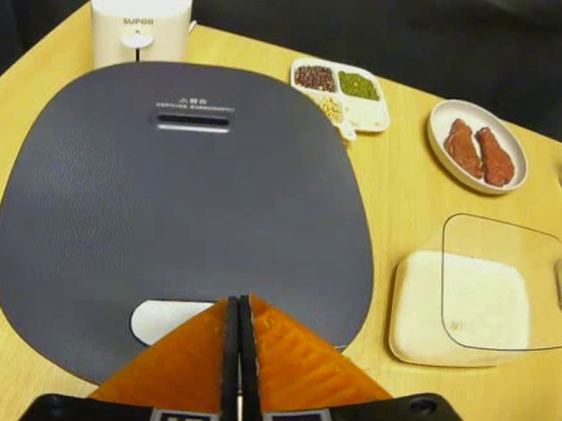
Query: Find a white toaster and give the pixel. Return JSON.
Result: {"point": [141, 5]}
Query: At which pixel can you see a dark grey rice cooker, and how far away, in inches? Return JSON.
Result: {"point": [186, 190], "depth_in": 8.6}
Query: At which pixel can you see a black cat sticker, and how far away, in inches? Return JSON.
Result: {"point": null, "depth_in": null}
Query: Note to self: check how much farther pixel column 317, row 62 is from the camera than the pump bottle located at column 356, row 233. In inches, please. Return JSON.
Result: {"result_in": null}
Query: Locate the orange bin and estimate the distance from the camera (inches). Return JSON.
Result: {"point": null, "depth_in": null}
